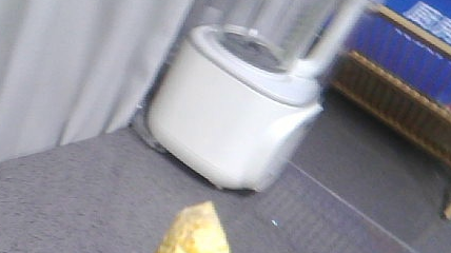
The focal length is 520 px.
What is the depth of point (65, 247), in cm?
55.8
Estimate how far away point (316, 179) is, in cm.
103.0
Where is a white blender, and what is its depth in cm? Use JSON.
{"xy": [234, 106], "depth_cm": 72.5}
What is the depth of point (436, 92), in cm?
107.4
